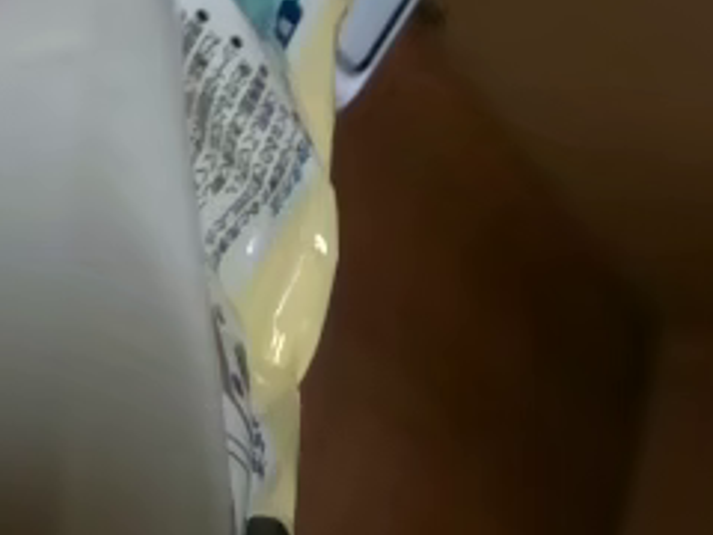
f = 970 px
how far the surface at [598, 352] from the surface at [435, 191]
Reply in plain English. Measured point to point, the surface at [598, 352] and the surface at [435, 191] are 357 millimetres apart.
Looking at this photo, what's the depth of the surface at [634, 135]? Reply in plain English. Relative to the camera, the surface at [634, 135] sits at a depth of 828 millimetres.
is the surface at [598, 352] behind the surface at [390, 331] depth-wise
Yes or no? Yes.
